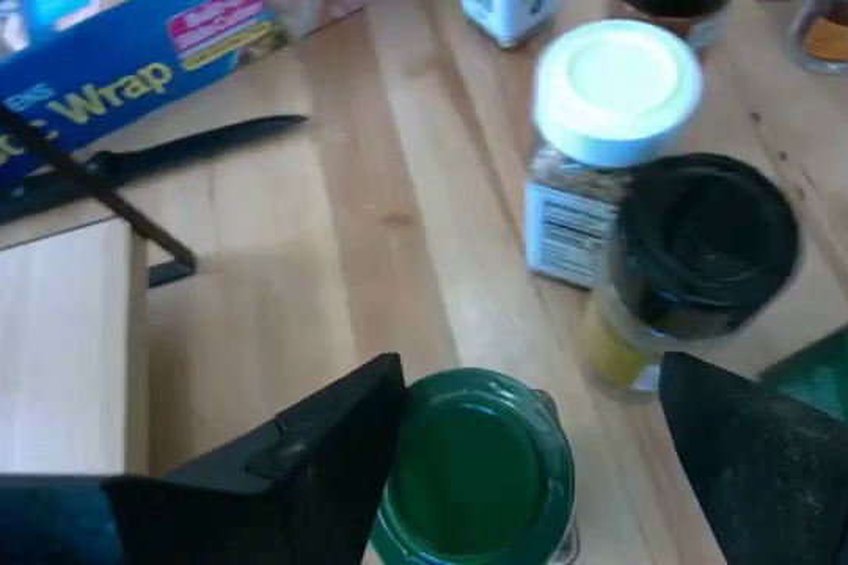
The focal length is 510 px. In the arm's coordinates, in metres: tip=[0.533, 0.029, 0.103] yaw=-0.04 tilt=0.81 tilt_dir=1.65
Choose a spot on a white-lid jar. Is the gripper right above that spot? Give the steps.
White-lid jar: at (617, 96)
Going straight down, the gripper lands at: (526, 375)
Offset right in the image ≈ 0.028 m
Offset up in the image ≈ 0.076 m
Image right, in the arm's axes = (cos(yaw), sin(yaw)) = (cos(-0.04), sin(-0.04)) = (0.999, -0.040)
Image up, in the arm's axes = (-sin(yaw), cos(yaw)) = (0.040, 0.999)
Move = offset right × image right + offset up × image up = 0.028 × (0.999, -0.040) + 0.076 × (0.040, 0.999) = (0.031, 0.075) m
New position = tip + move = (0.533, 0.029) + (0.031, 0.075) = (0.564, 0.104) m
Distance to move = √(0.031² + 0.075²) = 0.081 m
Lined up (within 0.02 m)? 0.081 ≥ 0.02, so no
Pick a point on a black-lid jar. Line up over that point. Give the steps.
Black-lid jar: at (709, 244)
Going straight down, the gripper lands at: (526, 375)
Offset right in the image ≈ 0.046 m
Offset up in the image ≈ 0.033 m
Image right, in the arm's axes = (cos(yaw), sin(yaw)) = (cos(-0.04), sin(-0.04)) = (0.999, -0.040)
Image up, in the arm's axes = (-sin(yaw), cos(yaw)) = (0.040, 0.999)
Move = offset right × image right + offset up × image up = 0.046 × (0.999, -0.040) + 0.033 × (0.040, 0.999) = (0.047, 0.031) m
New position = tip + move = (0.533, 0.029) + (0.047, 0.031) = (0.580, 0.060) m
Distance to move = √(0.047² + 0.031²) = 0.056 m
Lined up before the move (within 0.02 m)? 0.056 ≥ 0.02, so no
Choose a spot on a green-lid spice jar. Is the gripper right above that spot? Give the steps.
Green-lid spice jar: at (476, 487)
Going straight down, the gripper lands at: (526, 375)
Offset right in the image ≈ -0.010 m
Offset up in the image ≈ -0.022 m
Image right, in the arm's axes = (cos(yaw), sin(yaw)) = (cos(-0.04), sin(-0.04)) = (0.999, -0.040)
Image up, in the arm's axes = (-sin(yaw), cos(yaw)) = (0.040, 0.999)
Move = offset right × image right + offset up × image up = -0.010 × (0.999, -0.040) + (-0.022) × (0.040, 0.999) = (-0.011, -0.022) m
New position = tip + move = (0.533, 0.029) + (-0.011, -0.022) = (0.522, 0.007) m
Distance to move = √((-0.011)² + (-0.022)²) = 0.025 m
Lined up (within 0.02 m)? 0.025 ≥ 0.02, so no
